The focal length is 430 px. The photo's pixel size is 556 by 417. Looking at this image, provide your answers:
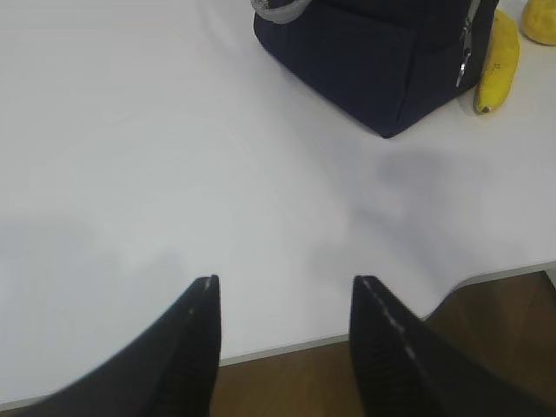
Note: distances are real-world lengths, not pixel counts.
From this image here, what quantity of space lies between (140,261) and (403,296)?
0.17 metres

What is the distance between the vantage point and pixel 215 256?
0.29 metres

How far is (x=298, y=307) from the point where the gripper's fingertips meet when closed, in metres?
0.15

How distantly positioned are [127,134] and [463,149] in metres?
0.27

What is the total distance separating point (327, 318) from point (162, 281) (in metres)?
0.11

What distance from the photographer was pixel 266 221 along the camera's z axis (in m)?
0.30

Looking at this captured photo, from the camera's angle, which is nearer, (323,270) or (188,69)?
(323,270)

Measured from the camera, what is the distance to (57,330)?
25.7 centimetres

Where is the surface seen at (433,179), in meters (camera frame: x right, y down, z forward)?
(0.119, -0.011, 0.328)

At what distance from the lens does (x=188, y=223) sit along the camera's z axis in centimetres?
30.2

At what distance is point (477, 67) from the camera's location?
14.20 inches

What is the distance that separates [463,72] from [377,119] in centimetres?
8.0

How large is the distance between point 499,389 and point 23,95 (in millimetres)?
425

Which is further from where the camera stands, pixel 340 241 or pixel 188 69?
pixel 188 69

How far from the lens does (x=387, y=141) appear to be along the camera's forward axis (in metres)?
0.35

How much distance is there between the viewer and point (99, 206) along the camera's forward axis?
310 millimetres

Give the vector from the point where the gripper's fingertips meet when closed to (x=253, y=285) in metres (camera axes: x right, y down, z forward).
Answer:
(-0.018, 0.023, 0.155)

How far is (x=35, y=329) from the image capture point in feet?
0.84

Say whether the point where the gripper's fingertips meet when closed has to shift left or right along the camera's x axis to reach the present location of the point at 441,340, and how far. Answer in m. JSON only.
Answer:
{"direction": "right", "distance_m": 0.030}

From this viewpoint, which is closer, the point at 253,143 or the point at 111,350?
the point at 111,350

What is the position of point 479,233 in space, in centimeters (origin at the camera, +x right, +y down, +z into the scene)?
(14.0, 2.7, 29.9)

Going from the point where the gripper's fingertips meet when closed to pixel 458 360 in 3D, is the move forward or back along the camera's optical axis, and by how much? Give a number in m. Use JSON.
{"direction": "back", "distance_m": 0.042}

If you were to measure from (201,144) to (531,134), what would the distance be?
0.27 meters

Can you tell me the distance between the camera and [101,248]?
0.29 metres

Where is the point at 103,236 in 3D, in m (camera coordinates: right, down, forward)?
(-0.119, 0.029, 0.295)
